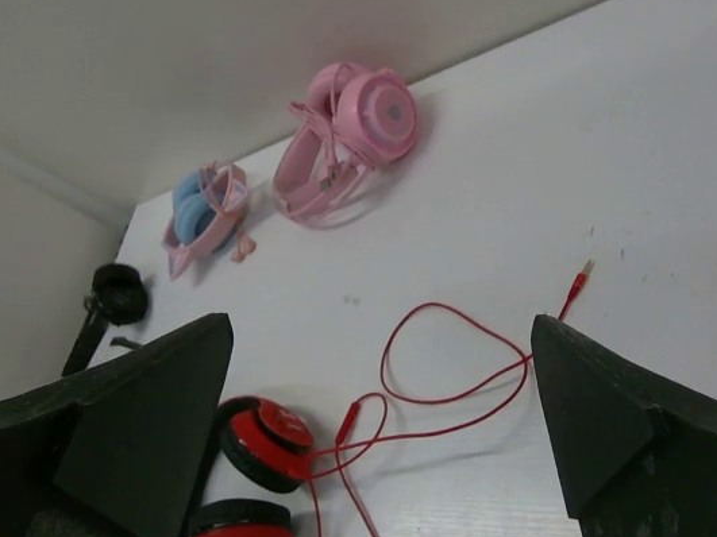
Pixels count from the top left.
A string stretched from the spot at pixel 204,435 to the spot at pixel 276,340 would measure 50.5 cm.
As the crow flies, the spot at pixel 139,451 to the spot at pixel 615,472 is 8.6 cm.
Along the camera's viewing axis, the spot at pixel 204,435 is 13.2 cm out.
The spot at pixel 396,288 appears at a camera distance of 55.9 cm.
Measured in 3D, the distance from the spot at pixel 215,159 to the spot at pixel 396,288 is 47.7 cm.
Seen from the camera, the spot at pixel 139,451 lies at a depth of 10.2 cm.
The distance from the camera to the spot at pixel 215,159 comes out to 89.3 cm.
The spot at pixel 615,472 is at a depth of 9.0 cm.
